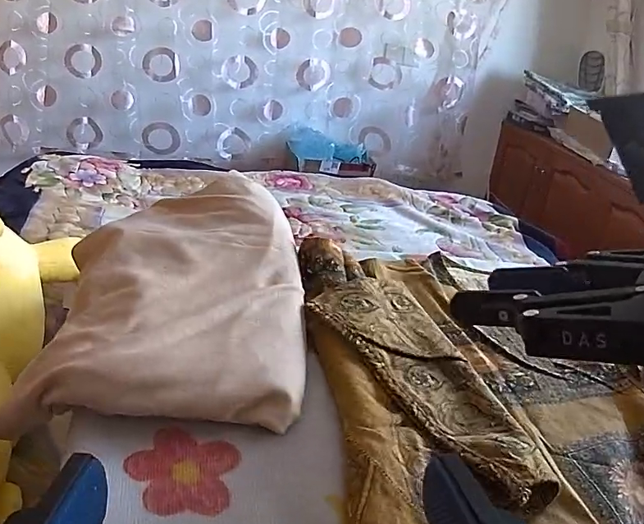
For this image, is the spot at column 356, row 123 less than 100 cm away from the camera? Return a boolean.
False
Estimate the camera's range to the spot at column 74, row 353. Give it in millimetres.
Around 224 mm.
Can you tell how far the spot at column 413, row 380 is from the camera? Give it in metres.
Around 0.281 m.
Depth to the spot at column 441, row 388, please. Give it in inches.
Around 11.1 in.
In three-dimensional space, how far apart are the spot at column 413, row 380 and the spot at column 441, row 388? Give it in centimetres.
Around 1.8 cm.
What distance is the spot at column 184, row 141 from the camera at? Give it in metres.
Around 1.991 m.
